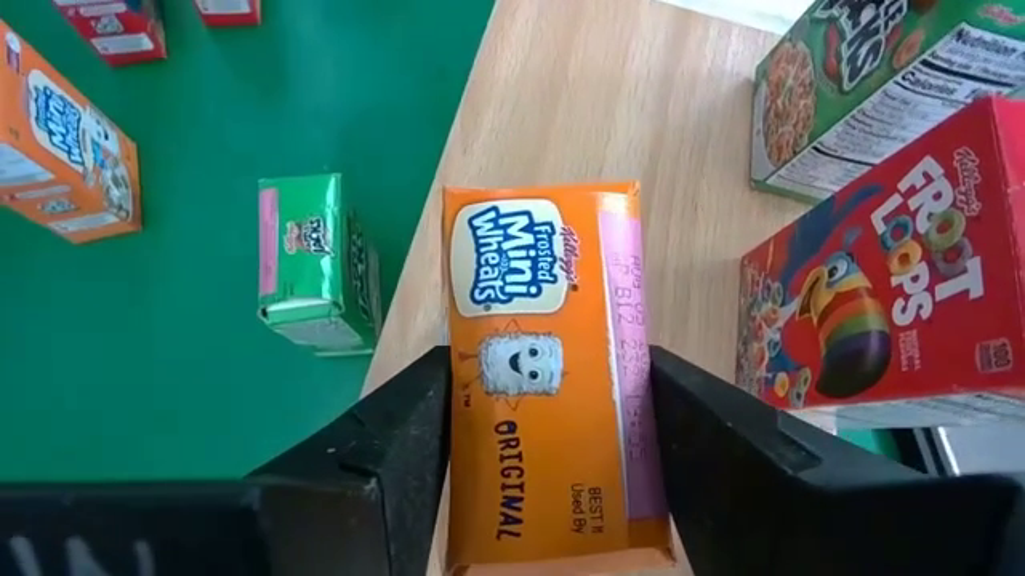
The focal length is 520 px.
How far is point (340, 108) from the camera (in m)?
0.41
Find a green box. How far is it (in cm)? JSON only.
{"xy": [317, 256], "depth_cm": 24.4}
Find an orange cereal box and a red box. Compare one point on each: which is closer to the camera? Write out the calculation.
Orange cereal box: pixel (556, 472), depth ≈ 8.5 cm
Red box: pixel (119, 26), depth ≈ 36.7 cm
Compare the depths: 8.5 < 36.7
Answer: orange cereal box
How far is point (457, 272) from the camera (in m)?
0.10
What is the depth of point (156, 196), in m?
0.37
